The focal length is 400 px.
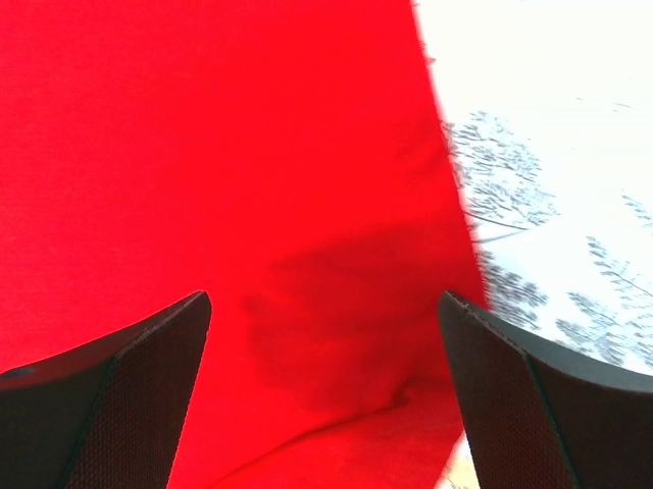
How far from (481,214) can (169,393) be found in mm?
116

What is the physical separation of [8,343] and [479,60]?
27.0 cm

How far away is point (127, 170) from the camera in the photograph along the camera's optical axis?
0.17 m

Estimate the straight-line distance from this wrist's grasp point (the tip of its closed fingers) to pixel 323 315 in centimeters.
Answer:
1.9

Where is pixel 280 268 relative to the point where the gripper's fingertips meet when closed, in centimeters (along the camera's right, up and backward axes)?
(-1.8, 1.1, -1.5)

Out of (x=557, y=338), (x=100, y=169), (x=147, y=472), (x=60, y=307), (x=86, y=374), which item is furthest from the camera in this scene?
(x=60, y=307)

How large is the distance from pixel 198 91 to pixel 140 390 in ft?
0.36

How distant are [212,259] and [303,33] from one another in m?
0.10

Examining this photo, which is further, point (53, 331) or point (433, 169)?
point (53, 331)

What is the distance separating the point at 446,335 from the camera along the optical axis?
0.14 m

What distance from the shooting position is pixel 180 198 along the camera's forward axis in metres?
0.17

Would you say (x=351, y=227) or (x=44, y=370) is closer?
(x=44, y=370)

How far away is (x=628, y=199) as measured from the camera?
0.13m

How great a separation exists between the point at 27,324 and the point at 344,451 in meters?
0.18

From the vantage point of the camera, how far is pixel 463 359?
0.12 meters

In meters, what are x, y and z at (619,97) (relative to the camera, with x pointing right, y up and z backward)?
(0.089, 0.046, -0.121)

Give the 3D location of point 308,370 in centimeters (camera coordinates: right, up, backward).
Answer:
(-0.8, -5.3, -17.6)

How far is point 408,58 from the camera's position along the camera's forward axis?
131mm

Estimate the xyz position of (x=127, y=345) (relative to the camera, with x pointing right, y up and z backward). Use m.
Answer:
(-0.047, -0.023, -0.093)

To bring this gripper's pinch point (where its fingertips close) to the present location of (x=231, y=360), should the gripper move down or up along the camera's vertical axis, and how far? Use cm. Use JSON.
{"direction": "down", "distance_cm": 3.2}

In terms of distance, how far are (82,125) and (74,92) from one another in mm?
13

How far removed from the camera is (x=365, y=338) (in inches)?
6.45

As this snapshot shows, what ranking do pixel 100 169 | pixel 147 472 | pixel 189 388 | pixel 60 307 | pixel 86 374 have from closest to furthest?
pixel 86 374, pixel 147 472, pixel 189 388, pixel 100 169, pixel 60 307

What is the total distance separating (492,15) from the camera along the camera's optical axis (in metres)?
0.12

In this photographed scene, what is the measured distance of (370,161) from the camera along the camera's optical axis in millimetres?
143

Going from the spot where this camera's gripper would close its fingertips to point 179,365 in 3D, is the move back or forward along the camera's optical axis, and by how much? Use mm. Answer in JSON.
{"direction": "back", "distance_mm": 31}

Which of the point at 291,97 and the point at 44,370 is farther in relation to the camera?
the point at 291,97
